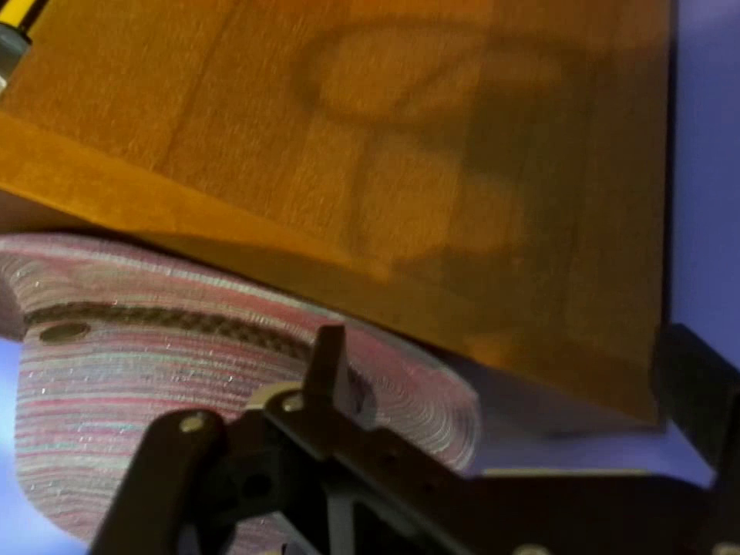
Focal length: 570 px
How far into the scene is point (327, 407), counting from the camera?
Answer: Estimated at 115 millimeters.
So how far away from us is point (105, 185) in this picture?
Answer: Close to 250 millimeters.
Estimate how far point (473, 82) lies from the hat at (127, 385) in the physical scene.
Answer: Close to 268 millimeters.
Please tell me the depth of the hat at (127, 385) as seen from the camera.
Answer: Close to 291 millimeters.
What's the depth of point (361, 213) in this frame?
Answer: The camera is 299 millimeters from point (361, 213).
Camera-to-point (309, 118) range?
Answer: Point (309, 118) sits about 303 millimeters away.
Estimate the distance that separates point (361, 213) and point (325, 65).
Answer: About 88 millimeters, straight-line.
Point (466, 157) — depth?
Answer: Point (466, 157) sits about 338 millimeters away.
